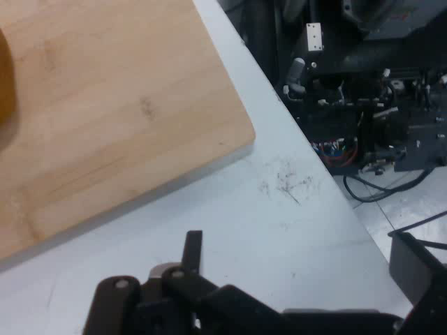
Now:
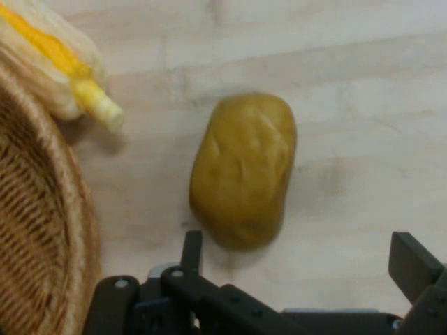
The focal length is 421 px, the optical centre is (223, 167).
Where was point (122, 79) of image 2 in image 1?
out of view
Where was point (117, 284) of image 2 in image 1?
on the gripper
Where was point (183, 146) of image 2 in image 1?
out of view
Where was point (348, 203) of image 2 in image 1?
[65, 79]
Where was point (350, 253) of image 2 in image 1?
[79, 115]
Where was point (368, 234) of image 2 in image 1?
[87, 97]
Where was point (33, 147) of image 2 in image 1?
out of view
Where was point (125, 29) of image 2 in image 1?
out of view
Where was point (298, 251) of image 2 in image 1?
[40, 128]
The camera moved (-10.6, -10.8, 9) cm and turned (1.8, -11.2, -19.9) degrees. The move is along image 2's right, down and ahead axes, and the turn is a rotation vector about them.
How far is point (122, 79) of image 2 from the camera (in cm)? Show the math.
Match in image 1: out of view, so can't triangulate
Depth by eye ≈ 29.3 cm
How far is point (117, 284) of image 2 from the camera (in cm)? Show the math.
Match in image 1: it moves with the camera, so can't triangulate
Depth by eye ≈ 12.2 cm
